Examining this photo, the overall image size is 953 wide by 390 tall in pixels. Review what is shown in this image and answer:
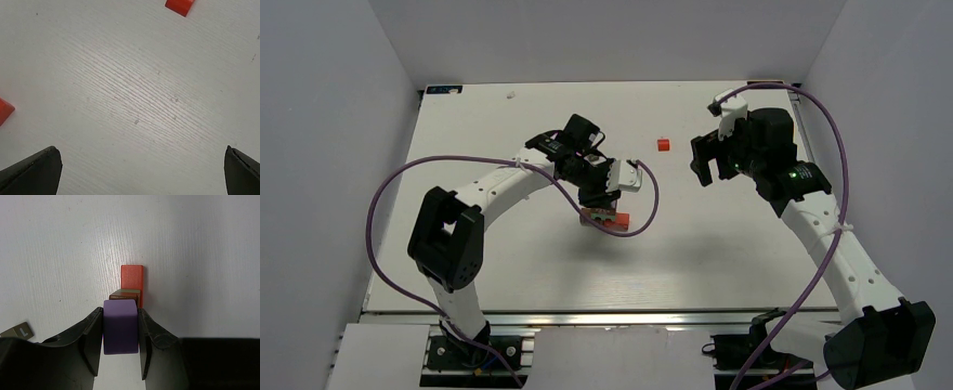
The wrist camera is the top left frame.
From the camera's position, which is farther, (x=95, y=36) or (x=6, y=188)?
(x=95, y=36)

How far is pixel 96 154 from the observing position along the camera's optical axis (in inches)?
14.39

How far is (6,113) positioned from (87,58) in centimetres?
11.5

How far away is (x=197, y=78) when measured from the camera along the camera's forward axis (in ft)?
1.253

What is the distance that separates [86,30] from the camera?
0.395 meters

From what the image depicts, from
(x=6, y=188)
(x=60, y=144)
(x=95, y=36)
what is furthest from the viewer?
(x=95, y=36)

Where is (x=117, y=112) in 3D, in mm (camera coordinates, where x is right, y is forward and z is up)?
(-15, 375, -18)

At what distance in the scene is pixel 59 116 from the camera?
375 millimetres

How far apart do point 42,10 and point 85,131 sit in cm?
16.3

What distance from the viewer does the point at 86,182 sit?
359 millimetres

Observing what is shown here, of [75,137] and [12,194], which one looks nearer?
[12,194]

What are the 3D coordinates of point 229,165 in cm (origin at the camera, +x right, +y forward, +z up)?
(4.5, 13.5, -3.1)

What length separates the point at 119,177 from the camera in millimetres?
360

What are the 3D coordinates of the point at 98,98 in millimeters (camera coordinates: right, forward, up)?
(-38, 379, -1)

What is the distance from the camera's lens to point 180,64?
38.6cm

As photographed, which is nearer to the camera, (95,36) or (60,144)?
(60,144)

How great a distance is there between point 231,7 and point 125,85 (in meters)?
0.175

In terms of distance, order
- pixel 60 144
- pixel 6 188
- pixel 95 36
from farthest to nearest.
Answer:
pixel 95 36 > pixel 60 144 > pixel 6 188

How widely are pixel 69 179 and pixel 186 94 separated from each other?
17.6 centimetres

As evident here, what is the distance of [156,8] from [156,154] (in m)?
0.187

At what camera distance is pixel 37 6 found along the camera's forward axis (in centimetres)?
40.2

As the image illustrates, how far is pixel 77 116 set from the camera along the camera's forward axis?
0.375 metres

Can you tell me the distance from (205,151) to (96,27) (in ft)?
0.678
